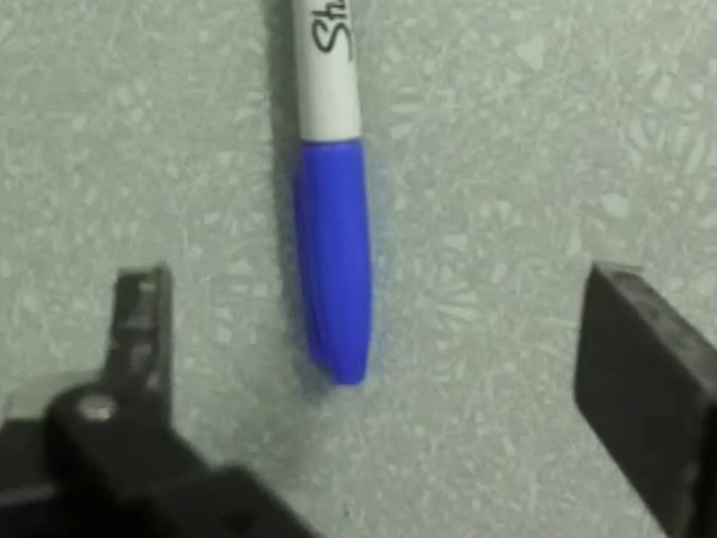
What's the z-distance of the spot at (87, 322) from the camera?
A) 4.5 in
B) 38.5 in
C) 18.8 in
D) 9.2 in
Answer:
D) 9.2 in
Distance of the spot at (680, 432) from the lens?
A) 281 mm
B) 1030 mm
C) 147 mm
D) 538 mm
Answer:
C) 147 mm
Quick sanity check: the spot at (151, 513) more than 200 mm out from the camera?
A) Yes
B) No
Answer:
B) No
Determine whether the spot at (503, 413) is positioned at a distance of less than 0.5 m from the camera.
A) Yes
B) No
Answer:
A) Yes
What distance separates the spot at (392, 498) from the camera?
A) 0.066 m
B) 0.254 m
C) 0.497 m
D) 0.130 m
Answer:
B) 0.254 m
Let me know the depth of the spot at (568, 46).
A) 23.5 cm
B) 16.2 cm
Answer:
A) 23.5 cm
